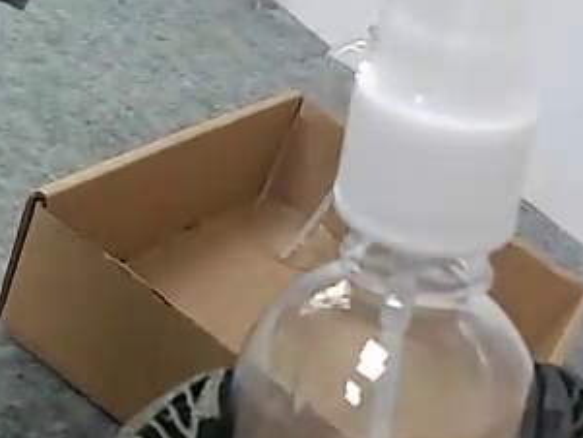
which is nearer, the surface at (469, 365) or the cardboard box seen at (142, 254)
It looks like the surface at (469, 365) is nearer.
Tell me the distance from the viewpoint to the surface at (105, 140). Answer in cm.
37.3cm or so.
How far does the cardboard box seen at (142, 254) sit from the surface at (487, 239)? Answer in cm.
Approximately 23.3cm.
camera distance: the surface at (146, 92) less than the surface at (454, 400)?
No.
